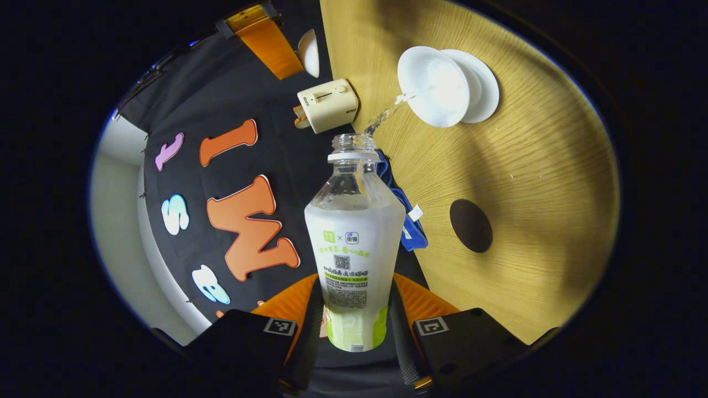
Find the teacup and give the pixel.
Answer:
(434, 85)

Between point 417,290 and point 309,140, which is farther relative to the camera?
point 309,140

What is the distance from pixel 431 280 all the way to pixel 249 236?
636mm

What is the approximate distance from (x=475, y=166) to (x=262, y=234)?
594mm

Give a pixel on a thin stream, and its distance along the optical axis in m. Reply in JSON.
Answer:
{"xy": [388, 114], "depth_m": 0.333}

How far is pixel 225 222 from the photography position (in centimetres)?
51.0

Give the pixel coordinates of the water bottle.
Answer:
(354, 243)

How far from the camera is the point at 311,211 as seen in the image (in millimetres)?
89

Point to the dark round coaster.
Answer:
(470, 225)

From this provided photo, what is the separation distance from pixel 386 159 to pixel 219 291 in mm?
888

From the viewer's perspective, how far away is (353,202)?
8.5cm

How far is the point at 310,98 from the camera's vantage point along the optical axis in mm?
407

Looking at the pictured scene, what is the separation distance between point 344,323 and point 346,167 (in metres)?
0.121

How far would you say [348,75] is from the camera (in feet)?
1.335

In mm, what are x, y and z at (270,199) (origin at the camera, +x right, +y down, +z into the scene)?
(-278, -9, 547)

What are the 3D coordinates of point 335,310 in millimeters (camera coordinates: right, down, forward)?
(-13, 85, 100)

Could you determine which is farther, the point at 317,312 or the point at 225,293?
the point at 225,293

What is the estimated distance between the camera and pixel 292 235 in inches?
21.45

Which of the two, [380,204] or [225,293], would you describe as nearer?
[380,204]

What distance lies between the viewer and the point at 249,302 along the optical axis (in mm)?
498

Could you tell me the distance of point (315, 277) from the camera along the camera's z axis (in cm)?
12.7
